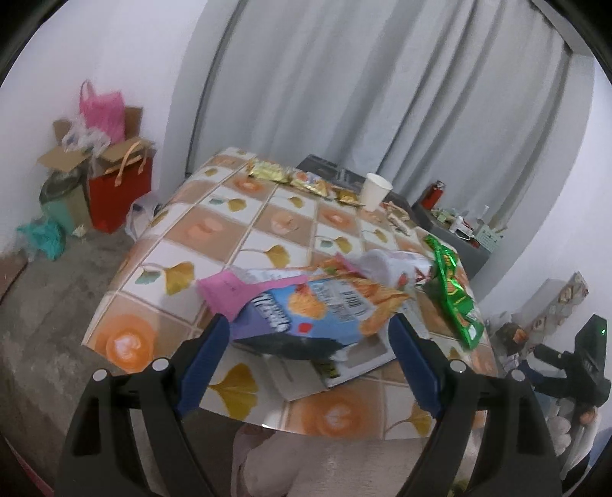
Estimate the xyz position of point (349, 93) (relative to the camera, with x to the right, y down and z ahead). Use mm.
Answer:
(218, -838, 955)

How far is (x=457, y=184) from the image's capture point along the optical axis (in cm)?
123.2

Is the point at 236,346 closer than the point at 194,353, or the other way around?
the point at 194,353

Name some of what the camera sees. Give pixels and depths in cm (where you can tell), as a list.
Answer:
- green wrapper (451, 290)
- crumpled blue snack bag (306, 317): 20.2 cm

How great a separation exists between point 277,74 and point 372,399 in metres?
1.287

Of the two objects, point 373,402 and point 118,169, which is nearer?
point 373,402

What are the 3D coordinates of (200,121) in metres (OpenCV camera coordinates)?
(-0.596, -0.785, 1.067)

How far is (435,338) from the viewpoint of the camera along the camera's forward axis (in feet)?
1.080

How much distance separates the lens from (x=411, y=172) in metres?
1.156

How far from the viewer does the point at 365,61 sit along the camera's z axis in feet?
2.738

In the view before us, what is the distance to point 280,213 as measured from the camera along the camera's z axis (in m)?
0.435

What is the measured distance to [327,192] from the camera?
0.599 meters

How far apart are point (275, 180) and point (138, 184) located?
2.808 ft

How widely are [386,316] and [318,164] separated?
926mm

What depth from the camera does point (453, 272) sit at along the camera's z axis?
0.449 meters

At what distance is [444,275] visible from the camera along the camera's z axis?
14.95 inches

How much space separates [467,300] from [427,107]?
0.997 meters

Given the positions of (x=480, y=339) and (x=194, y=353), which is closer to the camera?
(x=194, y=353)
